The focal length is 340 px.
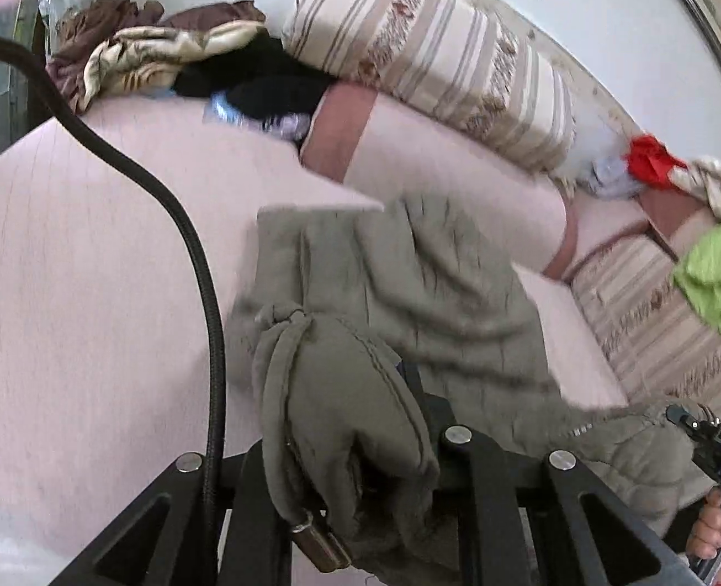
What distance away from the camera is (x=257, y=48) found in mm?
640

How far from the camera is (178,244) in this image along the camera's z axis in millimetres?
400

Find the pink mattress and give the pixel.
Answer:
(73, 271)

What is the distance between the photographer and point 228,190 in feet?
1.705

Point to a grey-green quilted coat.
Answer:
(432, 292)

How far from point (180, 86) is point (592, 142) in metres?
1.301

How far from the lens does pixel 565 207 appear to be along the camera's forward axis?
0.895m

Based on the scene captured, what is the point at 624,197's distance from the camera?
2.832 feet

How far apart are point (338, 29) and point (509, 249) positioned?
2.327ft

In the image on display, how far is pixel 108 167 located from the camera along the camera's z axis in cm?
41.8

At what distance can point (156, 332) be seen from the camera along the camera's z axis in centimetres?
31.2

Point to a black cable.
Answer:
[200,265]

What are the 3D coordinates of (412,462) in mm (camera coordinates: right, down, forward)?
(11, 38, 68)

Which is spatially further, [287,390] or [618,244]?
[618,244]

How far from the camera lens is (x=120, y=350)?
0.907 ft

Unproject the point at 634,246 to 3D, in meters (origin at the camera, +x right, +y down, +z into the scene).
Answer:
(0.829, -0.136, 0.779)

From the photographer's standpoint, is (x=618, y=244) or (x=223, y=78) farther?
(x=618, y=244)

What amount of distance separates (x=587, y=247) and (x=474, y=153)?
507 mm

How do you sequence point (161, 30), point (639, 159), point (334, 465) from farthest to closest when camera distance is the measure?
point (639, 159), point (161, 30), point (334, 465)

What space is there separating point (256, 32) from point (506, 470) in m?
0.916
